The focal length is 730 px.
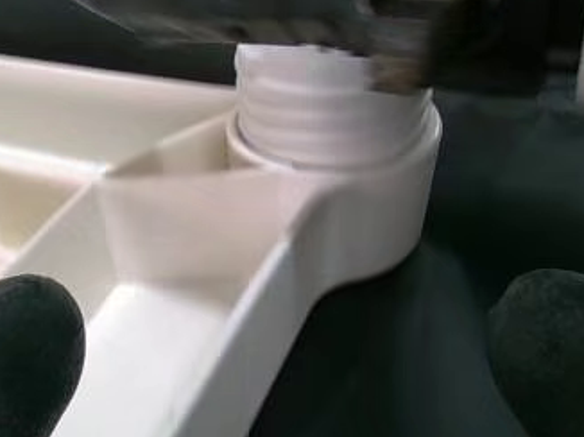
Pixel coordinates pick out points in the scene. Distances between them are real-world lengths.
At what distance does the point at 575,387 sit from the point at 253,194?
0.379 feet

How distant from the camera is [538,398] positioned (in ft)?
0.294

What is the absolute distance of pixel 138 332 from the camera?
178 mm

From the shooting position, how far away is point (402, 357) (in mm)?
170

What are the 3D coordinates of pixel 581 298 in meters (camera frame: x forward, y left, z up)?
(0.086, -0.034, -0.009)

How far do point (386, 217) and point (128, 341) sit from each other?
74 mm

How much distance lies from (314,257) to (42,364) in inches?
4.35

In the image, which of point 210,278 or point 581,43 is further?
point 210,278

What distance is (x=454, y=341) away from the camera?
0.175 m

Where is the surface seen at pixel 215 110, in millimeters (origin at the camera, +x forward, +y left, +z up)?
(213, 22, 32)

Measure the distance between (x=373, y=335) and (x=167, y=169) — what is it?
7.1 centimetres

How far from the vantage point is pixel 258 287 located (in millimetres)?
153

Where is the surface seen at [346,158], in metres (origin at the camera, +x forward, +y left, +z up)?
(0.184, -0.014, 0.015)

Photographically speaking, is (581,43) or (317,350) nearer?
(581,43)

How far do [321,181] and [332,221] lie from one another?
0.011m

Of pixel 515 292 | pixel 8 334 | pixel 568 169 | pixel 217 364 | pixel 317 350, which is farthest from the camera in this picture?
pixel 568 169

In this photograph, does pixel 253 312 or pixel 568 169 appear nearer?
pixel 253 312

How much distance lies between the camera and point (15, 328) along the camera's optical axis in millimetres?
78

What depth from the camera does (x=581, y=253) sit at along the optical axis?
0.196 meters

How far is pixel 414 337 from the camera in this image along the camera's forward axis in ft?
0.575

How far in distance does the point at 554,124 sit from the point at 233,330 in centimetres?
15.5

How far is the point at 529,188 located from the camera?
0.217 metres

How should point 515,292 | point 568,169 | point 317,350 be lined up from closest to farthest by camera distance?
point 515,292 → point 317,350 → point 568,169
